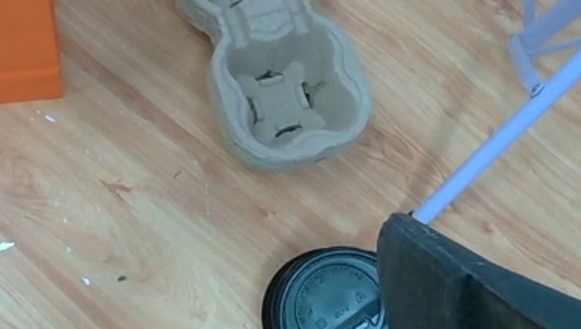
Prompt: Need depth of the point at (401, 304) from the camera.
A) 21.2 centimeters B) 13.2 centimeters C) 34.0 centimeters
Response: B

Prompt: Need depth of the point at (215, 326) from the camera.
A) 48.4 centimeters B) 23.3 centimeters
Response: A

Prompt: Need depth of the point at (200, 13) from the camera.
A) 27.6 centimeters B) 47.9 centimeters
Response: B

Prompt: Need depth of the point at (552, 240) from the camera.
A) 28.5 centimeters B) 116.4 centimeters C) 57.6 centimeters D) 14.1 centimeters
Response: C

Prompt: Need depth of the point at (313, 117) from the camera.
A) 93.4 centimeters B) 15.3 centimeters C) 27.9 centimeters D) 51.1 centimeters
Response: D

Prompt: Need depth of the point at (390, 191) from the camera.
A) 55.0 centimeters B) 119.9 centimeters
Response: A

